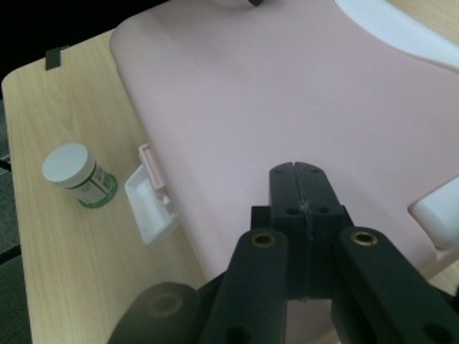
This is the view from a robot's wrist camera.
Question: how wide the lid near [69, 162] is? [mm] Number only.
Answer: 38

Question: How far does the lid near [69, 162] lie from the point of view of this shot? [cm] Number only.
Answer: 26.7

